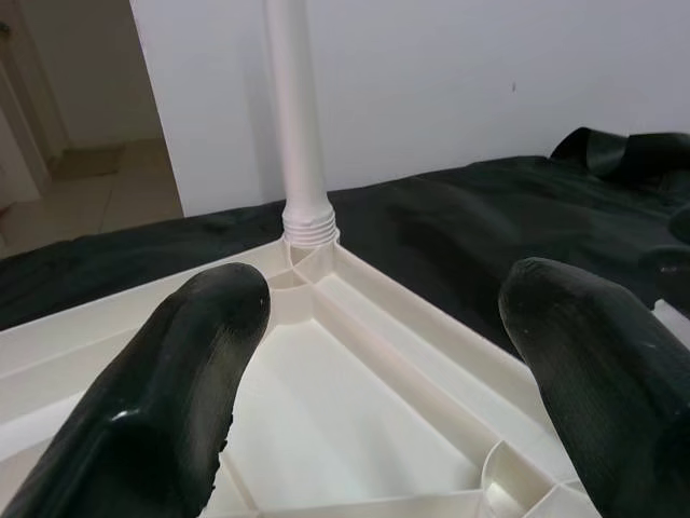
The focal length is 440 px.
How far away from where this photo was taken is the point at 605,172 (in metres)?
0.64

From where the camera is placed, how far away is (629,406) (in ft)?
0.20

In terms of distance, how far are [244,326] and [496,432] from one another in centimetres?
20.4

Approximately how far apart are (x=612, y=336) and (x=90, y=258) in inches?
19.30

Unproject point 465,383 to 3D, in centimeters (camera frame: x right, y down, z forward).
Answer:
(7.5, 7.9, 27.9)

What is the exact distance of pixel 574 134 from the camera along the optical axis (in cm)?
68.2

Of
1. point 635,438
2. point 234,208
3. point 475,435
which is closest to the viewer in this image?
point 635,438

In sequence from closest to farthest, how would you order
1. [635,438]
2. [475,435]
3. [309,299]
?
[635,438] < [475,435] < [309,299]

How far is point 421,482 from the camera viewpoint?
23.4 cm

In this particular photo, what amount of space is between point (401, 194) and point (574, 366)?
508 millimetres

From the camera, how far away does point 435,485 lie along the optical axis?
232mm

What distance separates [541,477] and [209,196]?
0.49 meters

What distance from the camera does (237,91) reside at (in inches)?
20.67

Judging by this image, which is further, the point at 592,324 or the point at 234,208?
the point at 234,208

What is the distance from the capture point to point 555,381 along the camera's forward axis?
0.258 ft

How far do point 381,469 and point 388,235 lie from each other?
27.7cm

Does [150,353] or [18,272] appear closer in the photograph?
[150,353]

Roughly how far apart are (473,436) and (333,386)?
0.10 m

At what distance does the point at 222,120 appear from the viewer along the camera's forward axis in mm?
535

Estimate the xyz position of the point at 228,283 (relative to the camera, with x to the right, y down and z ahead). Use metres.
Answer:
(-0.024, 0.005, 0.086)

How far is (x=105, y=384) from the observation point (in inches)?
2.38

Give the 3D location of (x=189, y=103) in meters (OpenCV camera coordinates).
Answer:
(-0.192, -0.189, 0.520)
